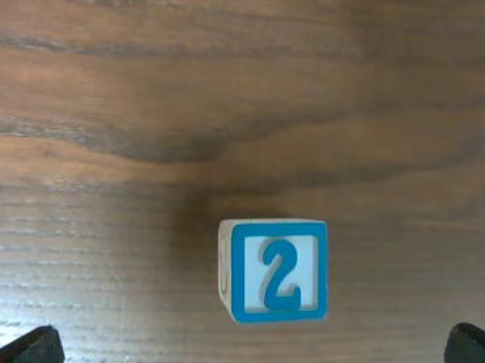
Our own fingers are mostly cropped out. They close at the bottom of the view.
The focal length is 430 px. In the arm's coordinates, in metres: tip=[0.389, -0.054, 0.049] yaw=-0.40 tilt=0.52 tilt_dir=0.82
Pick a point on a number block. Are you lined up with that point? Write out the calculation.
Number block: pixel (271, 250)
Spot straight below the gripper: (216, 309)
Offset right in the picture ≈ 0.013 m
Offset up in the picture ≈ 0.023 m
Picture right, in the arm's axes = (cos(yaw), sin(yaw)) = (cos(-0.40), sin(-0.40)) = (0.921, -0.389)
Picture up, in the arm's axes = (-sin(yaw), cos(yaw)) = (0.389, 0.921)
Move = offset right * picture right + offset up * picture up = 0.013 * (0.921, -0.389) + 0.023 * (0.389, 0.921) = (0.021, 0.016) m
Goal = tip + move = (0.389, -0.054) + (0.021, 0.016) = (0.410, -0.038) m
Length of the move = sqrt(0.021^2 + 0.016^2) = 0.026 m
Lined up (within 0.02 m)? 0.026 >= 0.02, so no
